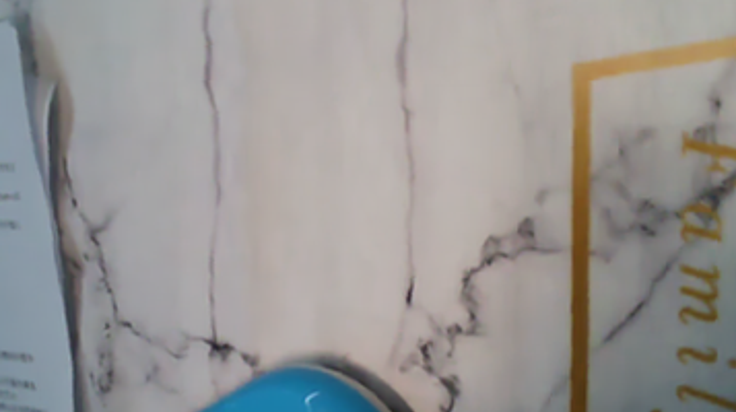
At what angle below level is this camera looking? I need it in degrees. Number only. 56
